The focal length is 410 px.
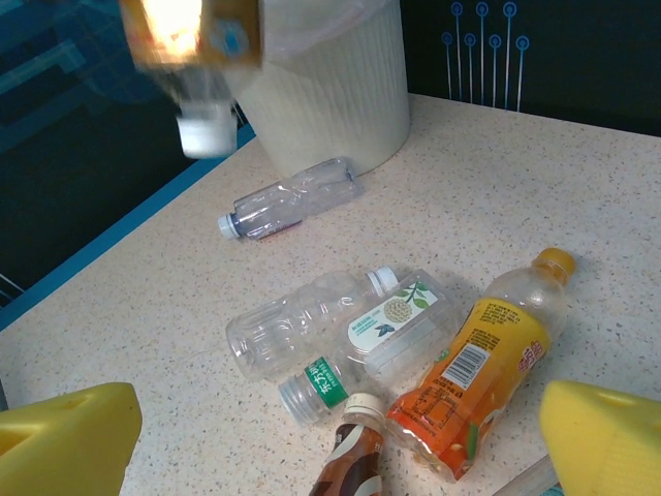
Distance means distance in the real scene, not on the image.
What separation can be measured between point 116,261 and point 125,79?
11.11 inches

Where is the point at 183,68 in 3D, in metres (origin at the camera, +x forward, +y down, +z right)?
(0.190, -0.087, -0.071)

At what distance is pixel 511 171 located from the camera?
48.0 centimetres

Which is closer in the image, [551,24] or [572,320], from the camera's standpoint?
[572,320]

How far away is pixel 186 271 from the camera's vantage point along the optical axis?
0.528 metres

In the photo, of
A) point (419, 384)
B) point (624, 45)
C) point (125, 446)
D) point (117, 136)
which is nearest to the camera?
point (125, 446)

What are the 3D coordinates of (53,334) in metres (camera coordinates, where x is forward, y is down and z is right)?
(0.522, 0.107, -0.364)

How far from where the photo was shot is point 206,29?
0.183m

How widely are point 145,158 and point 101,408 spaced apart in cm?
68.9

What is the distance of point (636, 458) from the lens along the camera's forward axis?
0.213ft

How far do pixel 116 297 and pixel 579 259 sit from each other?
1.793 feet

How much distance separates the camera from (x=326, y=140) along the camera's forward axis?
503 millimetres

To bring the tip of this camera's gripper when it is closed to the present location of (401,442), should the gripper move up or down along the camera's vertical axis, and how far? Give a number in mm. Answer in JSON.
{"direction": "down", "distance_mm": 97}

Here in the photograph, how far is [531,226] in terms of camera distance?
418 millimetres

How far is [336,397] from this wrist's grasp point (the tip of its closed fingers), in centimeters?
24.0

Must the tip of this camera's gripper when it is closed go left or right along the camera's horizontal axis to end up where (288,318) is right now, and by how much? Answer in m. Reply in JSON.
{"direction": "left", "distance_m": 0.040}

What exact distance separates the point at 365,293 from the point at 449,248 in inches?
4.67

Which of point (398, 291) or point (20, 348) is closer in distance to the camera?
point (398, 291)

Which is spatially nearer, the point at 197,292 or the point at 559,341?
the point at 559,341

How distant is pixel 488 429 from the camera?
0.268m

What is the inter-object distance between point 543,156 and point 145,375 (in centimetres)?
52.0

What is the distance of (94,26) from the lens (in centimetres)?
56.5

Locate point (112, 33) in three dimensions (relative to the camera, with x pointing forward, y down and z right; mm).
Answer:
(582, -318, -320)

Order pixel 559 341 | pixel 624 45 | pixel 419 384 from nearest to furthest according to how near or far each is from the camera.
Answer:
pixel 419 384, pixel 559 341, pixel 624 45

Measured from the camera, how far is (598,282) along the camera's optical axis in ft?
1.170

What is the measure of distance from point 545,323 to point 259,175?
465mm

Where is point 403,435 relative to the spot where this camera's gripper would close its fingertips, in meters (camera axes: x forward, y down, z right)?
(0.174, 0.087, 0.046)
